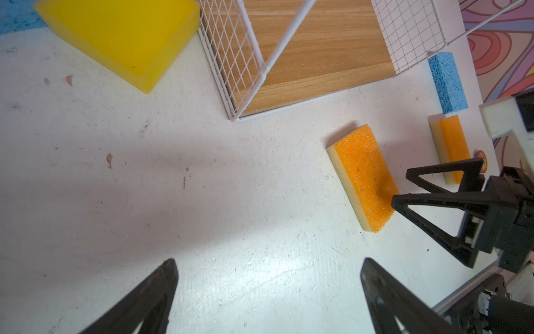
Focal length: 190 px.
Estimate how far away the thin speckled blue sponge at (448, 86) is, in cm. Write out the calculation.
Real span ≈ 11.8 cm
Edges: (439, 53), (456, 111)
Span in pixels = √((456 − 439)² + (111 − 53)²) = 60 px
Depth = focal length × real span / span in pixels = 190 × 11.8 / 60 = 37.4 cm
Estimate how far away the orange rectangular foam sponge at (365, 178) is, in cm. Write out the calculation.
Real span ≈ 11.8 cm
Edges: (346, 135), (386, 222)
Span in pixels = √((386 − 346)² + (222 − 135)²) = 96 px
Depth = focal length × real span / span in pixels = 190 × 11.8 / 96 = 23.4 cm
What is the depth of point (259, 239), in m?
0.19
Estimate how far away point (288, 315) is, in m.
0.19
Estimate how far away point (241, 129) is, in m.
0.20
